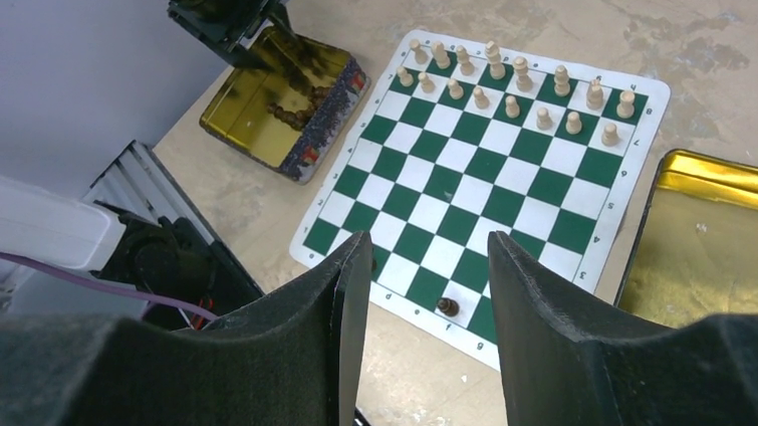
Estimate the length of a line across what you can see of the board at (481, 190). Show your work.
True size ~ 33.3 cm
Edges: (412, 322), (551, 58)
Size in pixels = sqrt((551 - 412)**2 + (322 - 58)**2) = 298 px
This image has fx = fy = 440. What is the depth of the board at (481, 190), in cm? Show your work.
Distance = focal length * true size / size in pixels = 440 * 33.3 / 298 = 49.2 cm
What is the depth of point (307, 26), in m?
0.655
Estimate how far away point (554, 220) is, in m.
0.436
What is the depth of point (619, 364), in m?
0.048
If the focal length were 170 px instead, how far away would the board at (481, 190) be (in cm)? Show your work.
Distance = focal length * true size / size in pixels = 170 * 33.3 / 298 = 19.0 cm
